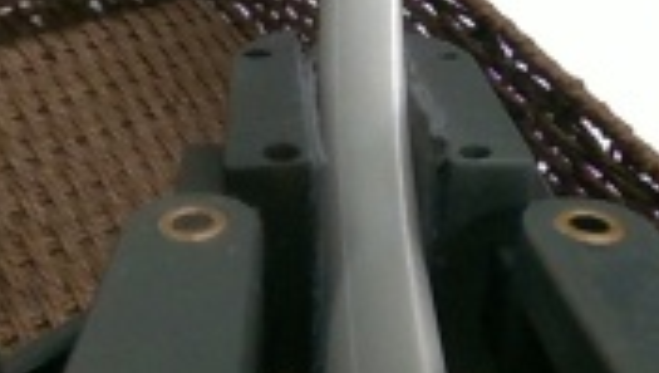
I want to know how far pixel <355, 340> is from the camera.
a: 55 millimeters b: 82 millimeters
b: 82 millimeters
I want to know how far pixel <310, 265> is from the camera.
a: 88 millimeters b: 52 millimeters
a: 88 millimeters
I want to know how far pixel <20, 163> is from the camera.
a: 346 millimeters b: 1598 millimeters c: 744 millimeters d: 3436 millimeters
a: 346 millimeters
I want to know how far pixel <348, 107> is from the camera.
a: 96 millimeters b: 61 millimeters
a: 96 millimeters
